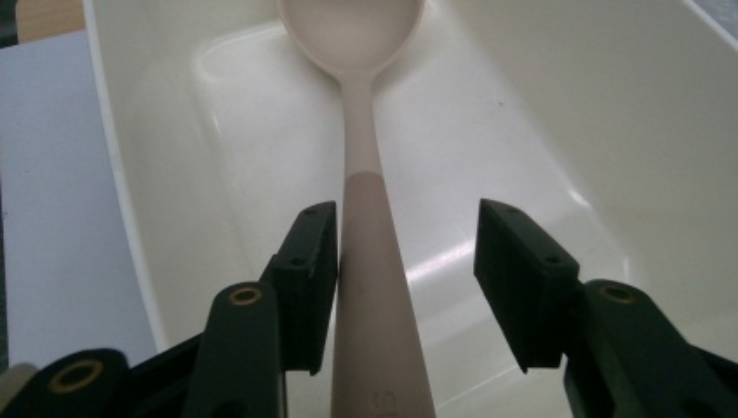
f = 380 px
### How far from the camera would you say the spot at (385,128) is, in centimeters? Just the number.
22.6

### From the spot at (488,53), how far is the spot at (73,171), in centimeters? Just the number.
25.7

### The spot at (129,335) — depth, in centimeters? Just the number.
17.8

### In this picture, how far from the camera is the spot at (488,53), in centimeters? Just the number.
24.3

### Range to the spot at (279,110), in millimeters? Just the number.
229

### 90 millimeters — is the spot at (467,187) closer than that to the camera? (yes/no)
No

